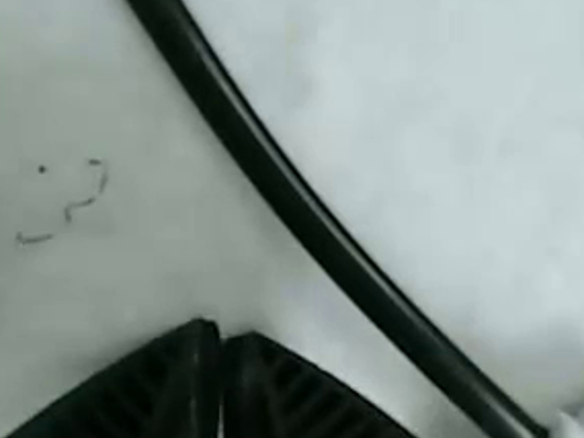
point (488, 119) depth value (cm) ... 11.3
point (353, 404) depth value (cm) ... 10.9
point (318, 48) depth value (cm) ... 11.0
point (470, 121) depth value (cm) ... 11.3
